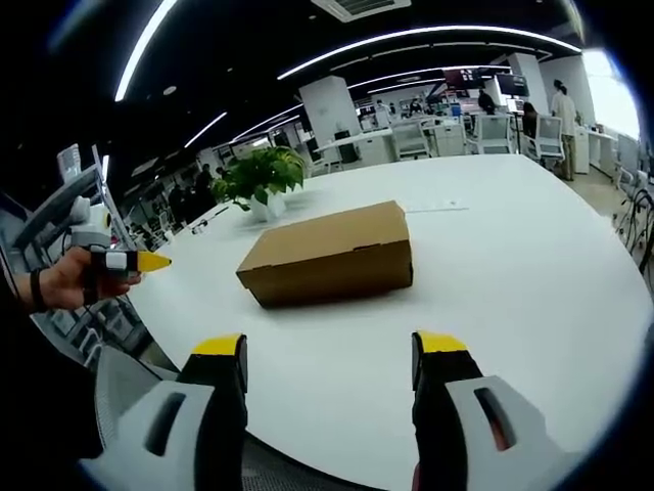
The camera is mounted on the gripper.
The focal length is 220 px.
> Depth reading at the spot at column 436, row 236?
About 41.1 cm from the camera.
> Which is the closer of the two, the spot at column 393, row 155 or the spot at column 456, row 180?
The spot at column 456, row 180 is closer.
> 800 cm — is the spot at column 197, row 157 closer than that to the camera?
yes
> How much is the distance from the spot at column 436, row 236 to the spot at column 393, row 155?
I get 309.7 cm.
